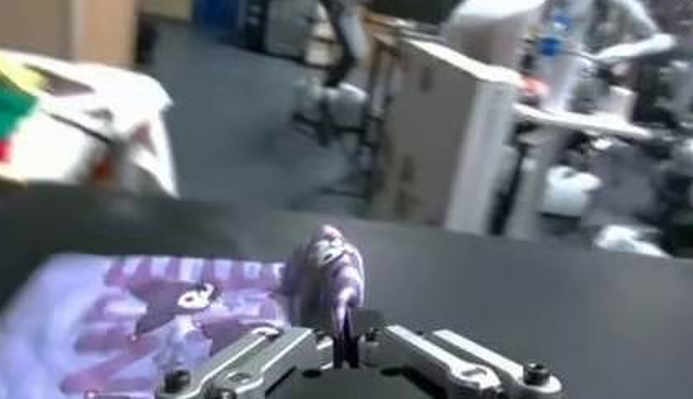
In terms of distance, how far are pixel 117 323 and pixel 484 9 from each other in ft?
8.589

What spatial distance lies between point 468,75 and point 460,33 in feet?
4.908

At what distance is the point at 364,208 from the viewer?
2.634 m

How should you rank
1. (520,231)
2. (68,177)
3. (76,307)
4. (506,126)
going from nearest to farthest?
1. (76,307)
2. (68,177)
3. (506,126)
4. (520,231)

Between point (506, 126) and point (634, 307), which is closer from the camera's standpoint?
point (634, 307)

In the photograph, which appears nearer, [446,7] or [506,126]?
[506,126]

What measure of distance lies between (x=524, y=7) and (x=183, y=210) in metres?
2.142

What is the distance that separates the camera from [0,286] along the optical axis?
1.367 feet

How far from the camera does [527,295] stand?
56.3 centimetres

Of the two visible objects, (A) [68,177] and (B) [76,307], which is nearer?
(B) [76,307]

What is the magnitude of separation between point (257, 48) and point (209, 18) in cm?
108.8

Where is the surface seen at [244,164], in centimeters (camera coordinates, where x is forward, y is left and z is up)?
(291.2, 55.7, 19.3)

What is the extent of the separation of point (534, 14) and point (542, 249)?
1.877 m

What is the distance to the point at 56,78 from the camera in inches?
36.63

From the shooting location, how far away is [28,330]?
33.8 cm

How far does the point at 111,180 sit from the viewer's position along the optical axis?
1.138m

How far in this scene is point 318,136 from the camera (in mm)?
3550

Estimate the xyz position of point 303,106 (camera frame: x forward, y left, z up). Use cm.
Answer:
(383.9, 31.0, 66.3)

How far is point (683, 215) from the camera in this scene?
230.5 cm

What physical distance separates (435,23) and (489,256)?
5.551ft

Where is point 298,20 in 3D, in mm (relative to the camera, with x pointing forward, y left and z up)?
(5905, 533, 1967)

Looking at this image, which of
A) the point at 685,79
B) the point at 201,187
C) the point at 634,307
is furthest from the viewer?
the point at 201,187

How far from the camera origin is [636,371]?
0.479 m
